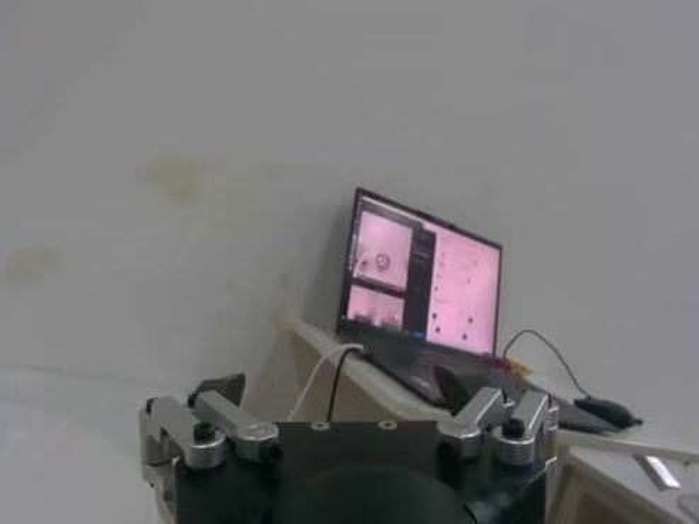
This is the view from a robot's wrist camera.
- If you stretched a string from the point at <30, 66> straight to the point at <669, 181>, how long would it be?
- 137.9 cm
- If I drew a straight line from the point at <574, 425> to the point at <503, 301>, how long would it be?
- 40.4 cm
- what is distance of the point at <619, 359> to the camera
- 120.6 cm
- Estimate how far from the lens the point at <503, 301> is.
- 102.3 cm
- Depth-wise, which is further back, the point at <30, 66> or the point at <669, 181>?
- the point at <669, 181>
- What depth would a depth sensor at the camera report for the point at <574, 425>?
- 64.3 cm
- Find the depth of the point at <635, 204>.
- 117.6 cm
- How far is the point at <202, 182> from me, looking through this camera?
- 72.0 cm
